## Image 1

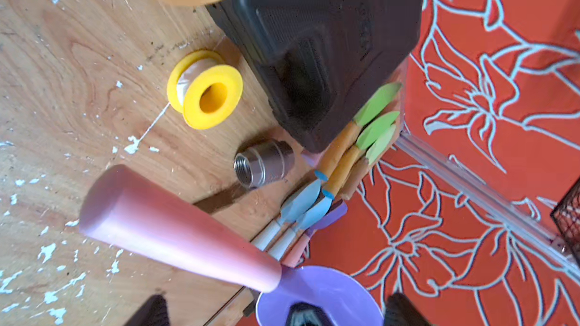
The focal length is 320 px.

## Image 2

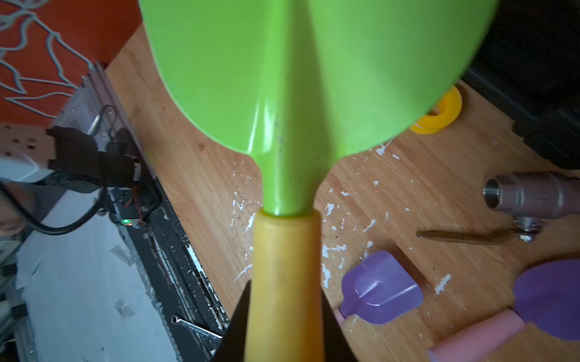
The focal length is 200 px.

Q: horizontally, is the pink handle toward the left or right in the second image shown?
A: Right
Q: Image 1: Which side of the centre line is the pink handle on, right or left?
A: Left
